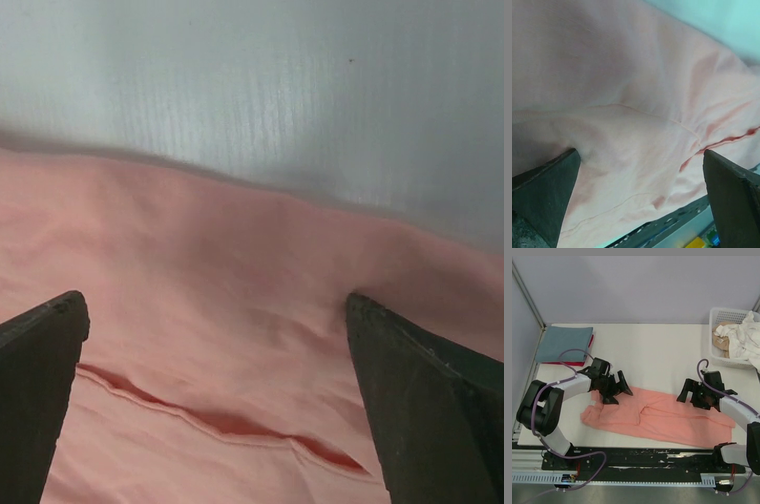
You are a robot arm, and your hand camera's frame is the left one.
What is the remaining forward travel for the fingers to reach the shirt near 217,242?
0.024 meters
